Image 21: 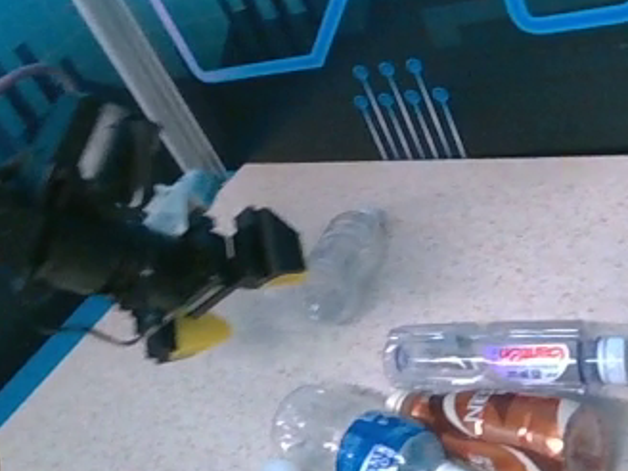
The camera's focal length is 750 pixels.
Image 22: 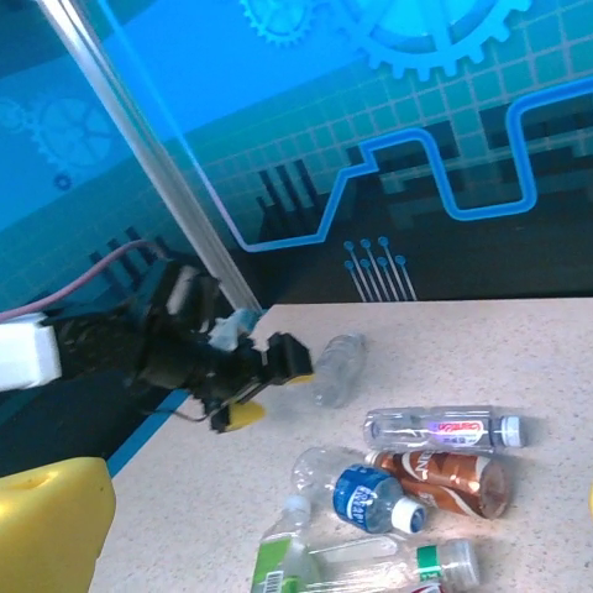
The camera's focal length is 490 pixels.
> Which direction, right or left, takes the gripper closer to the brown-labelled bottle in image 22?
right
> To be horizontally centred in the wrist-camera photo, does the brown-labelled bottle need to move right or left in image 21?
left
